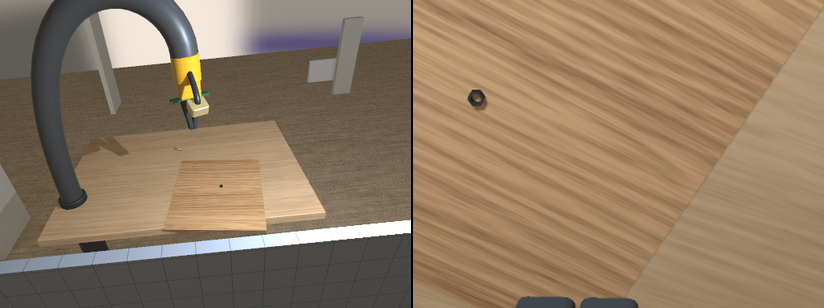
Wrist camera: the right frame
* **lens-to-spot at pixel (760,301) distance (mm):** 444
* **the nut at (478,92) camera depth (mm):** 374
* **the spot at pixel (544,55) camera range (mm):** 367
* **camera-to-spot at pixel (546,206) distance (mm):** 413
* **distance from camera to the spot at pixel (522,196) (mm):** 410
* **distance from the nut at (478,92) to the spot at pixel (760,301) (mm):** 261
